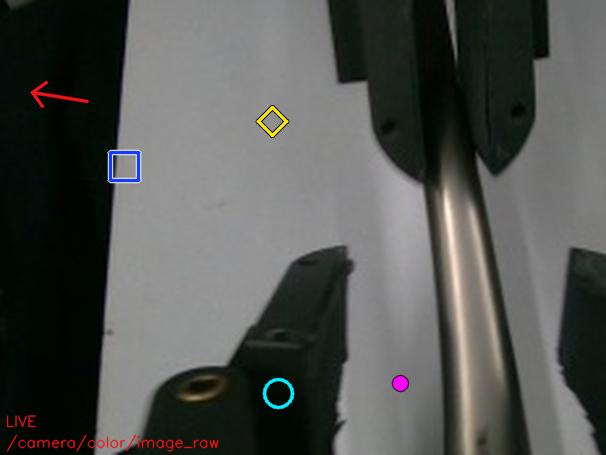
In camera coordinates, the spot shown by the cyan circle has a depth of seven centimetres.
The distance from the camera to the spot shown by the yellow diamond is eighteen centimetres.
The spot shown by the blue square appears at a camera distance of eighteen centimetres.
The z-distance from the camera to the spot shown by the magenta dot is fourteen centimetres.
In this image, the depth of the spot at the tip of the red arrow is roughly twenty-seven centimetres.
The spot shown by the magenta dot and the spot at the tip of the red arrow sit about twenty-one centimetres from each other.
